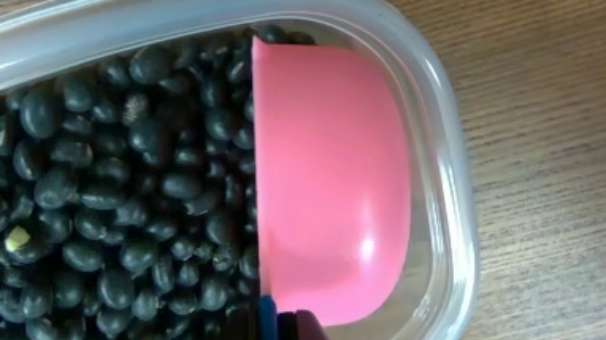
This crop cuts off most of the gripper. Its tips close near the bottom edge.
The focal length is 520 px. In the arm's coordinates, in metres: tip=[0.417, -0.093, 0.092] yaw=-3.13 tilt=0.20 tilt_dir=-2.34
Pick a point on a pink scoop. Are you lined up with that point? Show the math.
Pink scoop: pixel (329, 186)
Where the gripper would land: (262, 276)
Offset right in the picture ~ 0.015 m
Offset up in the picture ~ 0.020 m
Picture right, in the arm's axes = (cos(yaw), sin(yaw)) = (cos(-3.13), sin(-3.13)) = (-1.000, -0.012)
Picture up, in the arm's axes = (-sin(yaw), cos(yaw)) = (0.012, -1.000)
Move = offset right * picture right + offset up * picture up = 0.015 * (-1.000, -0.012) + 0.020 * (0.012, -1.000) = (-0.015, -0.020) m
Goal = tip + move = (0.417, -0.093) + (-0.015, -0.020) = (0.402, -0.113) m
Distance to move = sqrt((-0.015)**2 + (-0.020)**2) = 0.025 m
Lined up (within 0.02 m)? 0.025 >= 0.02, so no
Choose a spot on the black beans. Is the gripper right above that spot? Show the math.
Black beans: pixel (43, 242)
Where the gripper would land: (262, 276)
Offset right in the picture ~ -0.052 m
Offset up in the picture ~ 0.002 m
Picture right, in the arm's axes = (cos(yaw), sin(yaw)) = (cos(-3.13), sin(-3.13)) = (-1.000, -0.012)
Picture up, in the arm's axes = (-sin(yaw), cos(yaw)) = (0.012, -1.000)
Move = offset right * picture right + offset up * picture up = -0.052 * (-1.000, -0.012) + 0.002 * (0.012, -1.000) = (0.052, -0.001) m
Goal = tip + move = (0.417, -0.093) + (0.052, -0.001) = (0.469, -0.094) m
Distance to move = sqrt(0.052**2 + (-0.001)**2) = 0.052 m
Lined up (within 0.02 m)? 0.052 >= 0.02, so no
